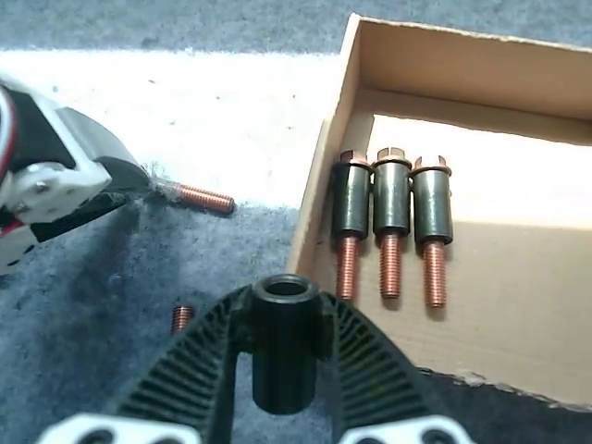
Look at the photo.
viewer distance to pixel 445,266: 20.6 centimetres
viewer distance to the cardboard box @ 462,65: 21.4 centimetres
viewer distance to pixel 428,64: 21.8 centimetres
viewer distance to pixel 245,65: 25.6 centimetres
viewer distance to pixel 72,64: 26.1 centimetres
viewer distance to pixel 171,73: 25.6 centimetres
